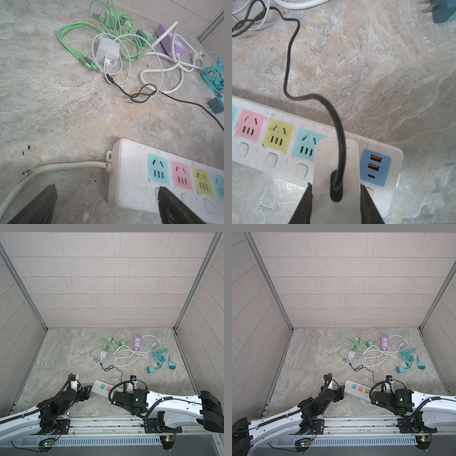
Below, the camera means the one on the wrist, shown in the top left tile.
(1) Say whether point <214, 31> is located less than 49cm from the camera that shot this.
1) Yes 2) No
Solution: 2
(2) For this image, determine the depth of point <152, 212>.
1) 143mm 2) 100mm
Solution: 1
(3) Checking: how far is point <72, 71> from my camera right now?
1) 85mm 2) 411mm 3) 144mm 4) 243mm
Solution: 4
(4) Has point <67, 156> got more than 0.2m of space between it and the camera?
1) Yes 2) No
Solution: 2
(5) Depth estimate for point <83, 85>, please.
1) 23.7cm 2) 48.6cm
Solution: 1
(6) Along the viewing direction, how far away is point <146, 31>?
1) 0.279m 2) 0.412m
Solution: 2
